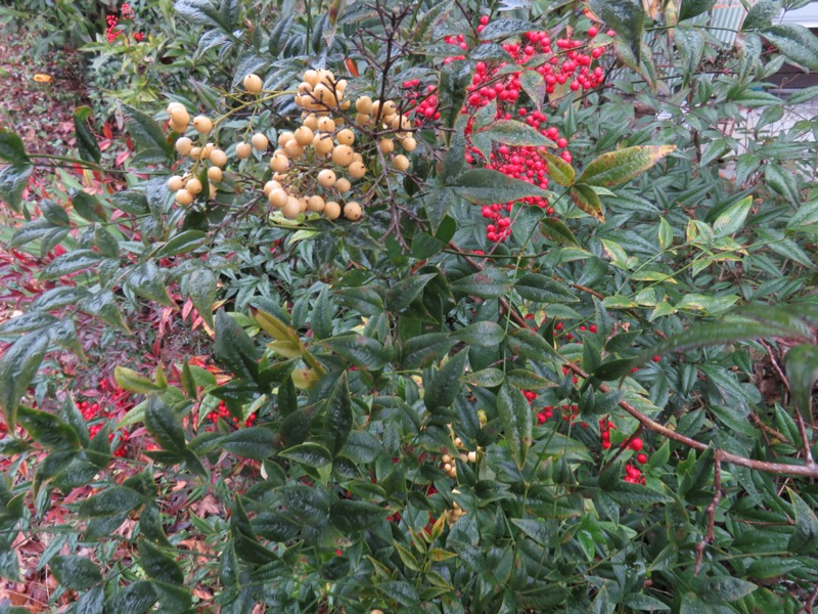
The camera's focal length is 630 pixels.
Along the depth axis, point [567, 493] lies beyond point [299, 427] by 9.2 centimetres.
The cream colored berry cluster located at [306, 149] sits 38.1 centimetres from the camera.
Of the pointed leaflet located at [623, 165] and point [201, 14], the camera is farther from point [201, 14].
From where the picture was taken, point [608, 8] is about 27.2 centimetres away.
